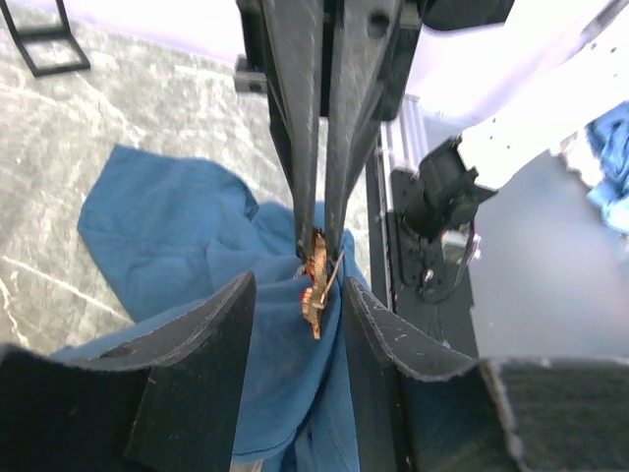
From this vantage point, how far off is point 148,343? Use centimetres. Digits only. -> 8.1
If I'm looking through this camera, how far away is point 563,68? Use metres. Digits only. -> 0.355
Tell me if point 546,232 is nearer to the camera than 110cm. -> Yes.
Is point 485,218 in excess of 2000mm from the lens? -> No.
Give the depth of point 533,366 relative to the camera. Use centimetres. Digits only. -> 3.3
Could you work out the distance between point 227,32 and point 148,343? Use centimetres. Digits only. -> 65.2
